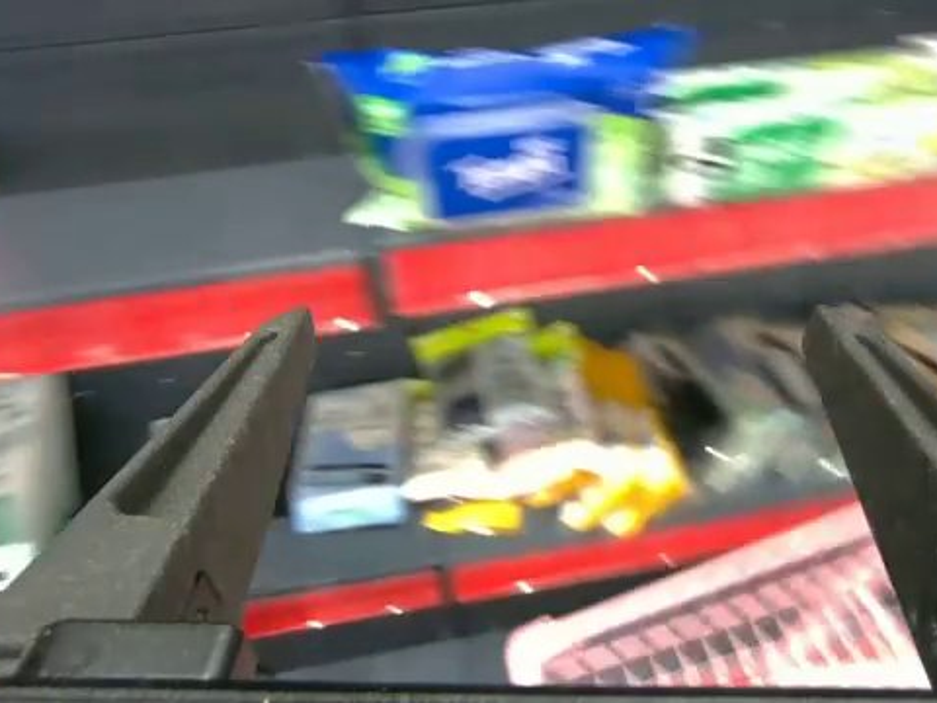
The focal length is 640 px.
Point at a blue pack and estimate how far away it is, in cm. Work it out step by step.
Location: (498, 133)
Endpoints: (506, 52), (519, 213)
Span in the image = sqrt((519 - 506)^2 + (213 - 52)^2) = 162 px
Actual span: about 9.0 cm
Distance from the camera = focal length * actual span / span in the image = 640 * 9.0 / 162 = 35.6 cm
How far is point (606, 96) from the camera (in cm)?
34.9
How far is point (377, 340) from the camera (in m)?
0.848
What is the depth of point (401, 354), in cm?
87.3
